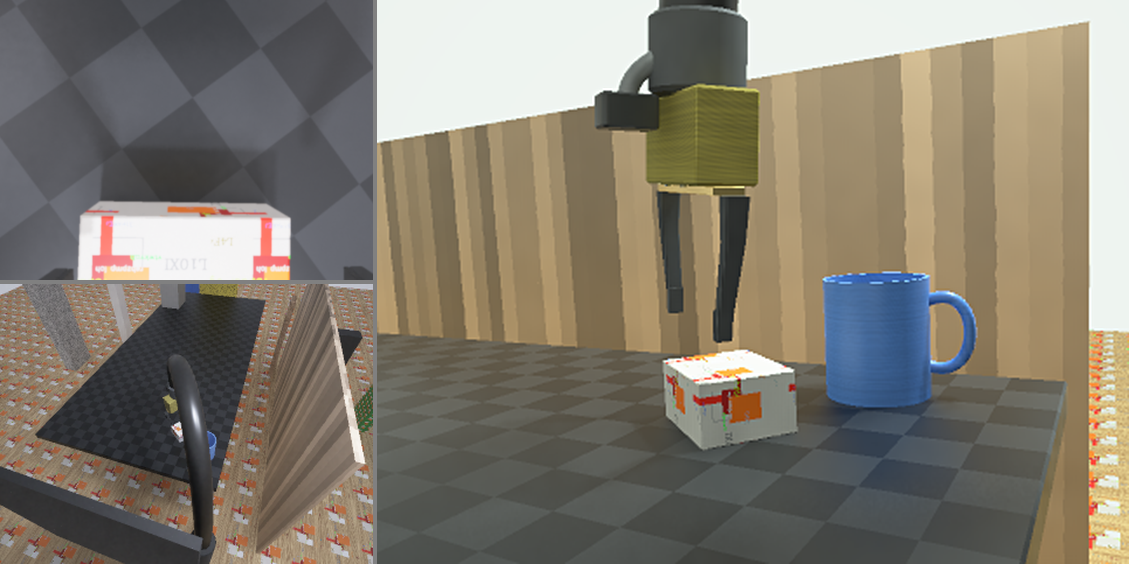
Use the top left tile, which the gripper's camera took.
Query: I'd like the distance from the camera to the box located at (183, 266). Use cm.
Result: Its depth is about 17.0 centimeters.
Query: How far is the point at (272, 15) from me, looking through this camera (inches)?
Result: It's about 8.7 inches away.
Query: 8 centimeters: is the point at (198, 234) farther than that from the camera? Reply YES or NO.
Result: YES
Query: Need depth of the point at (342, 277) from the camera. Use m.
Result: It's about 0.220 meters away.
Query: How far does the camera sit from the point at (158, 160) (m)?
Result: It's about 0.217 meters away.
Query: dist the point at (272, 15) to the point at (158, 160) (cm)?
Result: Around 10.3 centimeters, point to point.
